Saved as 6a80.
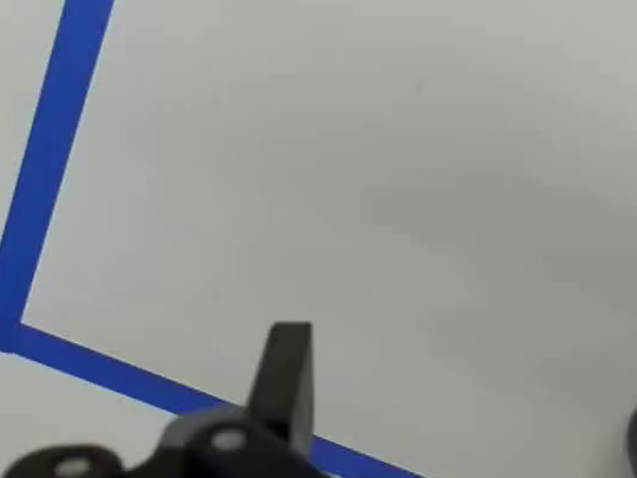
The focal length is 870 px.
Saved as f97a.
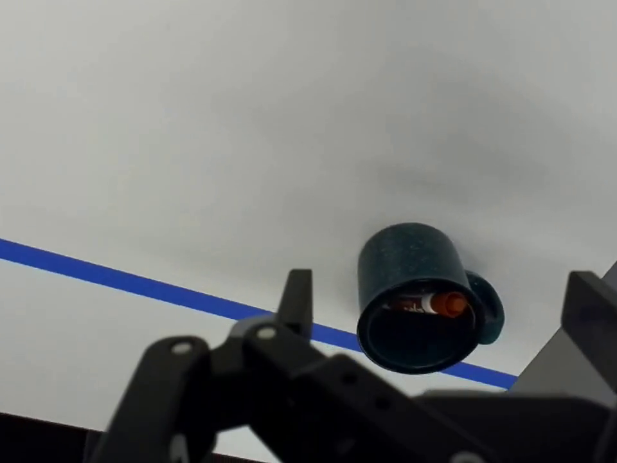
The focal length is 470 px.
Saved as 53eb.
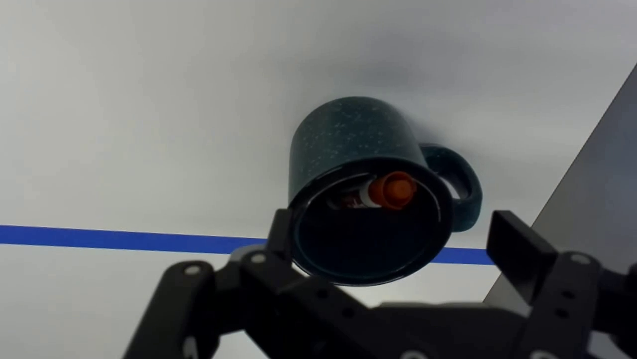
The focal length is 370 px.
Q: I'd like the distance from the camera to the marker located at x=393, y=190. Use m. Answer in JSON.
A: {"value_m": 0.179}
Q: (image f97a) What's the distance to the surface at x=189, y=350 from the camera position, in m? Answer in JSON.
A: {"value_m": 0.109}
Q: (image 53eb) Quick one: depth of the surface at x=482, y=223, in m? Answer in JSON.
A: {"value_m": 0.351}
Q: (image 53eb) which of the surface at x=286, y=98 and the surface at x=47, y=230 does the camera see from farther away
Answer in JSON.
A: {"value": "surface at x=47, y=230"}
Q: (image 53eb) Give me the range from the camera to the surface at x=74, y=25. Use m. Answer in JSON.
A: {"value_m": 0.224}
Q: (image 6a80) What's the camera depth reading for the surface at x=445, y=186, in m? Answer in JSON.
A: {"value_m": 0.476}
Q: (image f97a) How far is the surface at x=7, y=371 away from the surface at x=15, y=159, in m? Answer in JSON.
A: {"value_m": 0.273}
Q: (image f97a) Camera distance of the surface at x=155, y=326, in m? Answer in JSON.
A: {"value_m": 0.506}
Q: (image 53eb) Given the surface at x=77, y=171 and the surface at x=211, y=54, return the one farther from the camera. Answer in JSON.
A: {"value": "surface at x=77, y=171"}
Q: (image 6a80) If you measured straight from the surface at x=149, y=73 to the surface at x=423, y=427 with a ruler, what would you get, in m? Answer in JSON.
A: {"value_m": 0.269}
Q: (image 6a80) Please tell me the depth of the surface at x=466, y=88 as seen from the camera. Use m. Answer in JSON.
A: {"value_m": 0.452}
